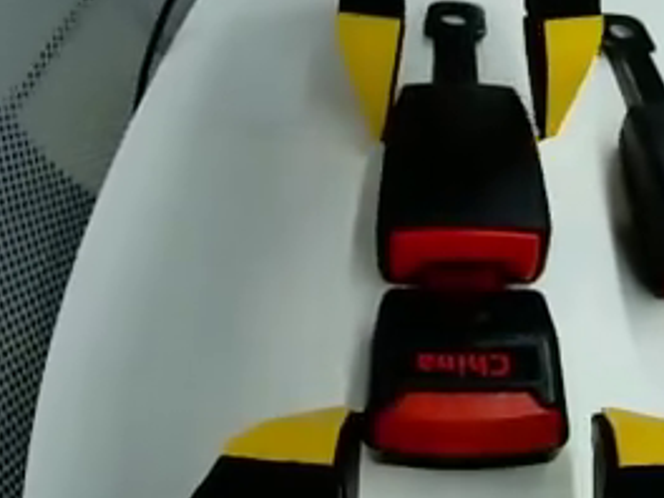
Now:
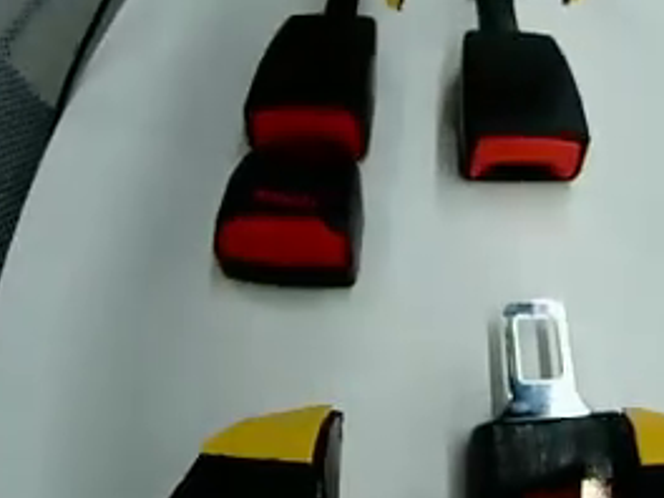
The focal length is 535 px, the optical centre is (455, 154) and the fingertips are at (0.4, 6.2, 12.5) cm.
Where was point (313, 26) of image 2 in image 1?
[428, 99]
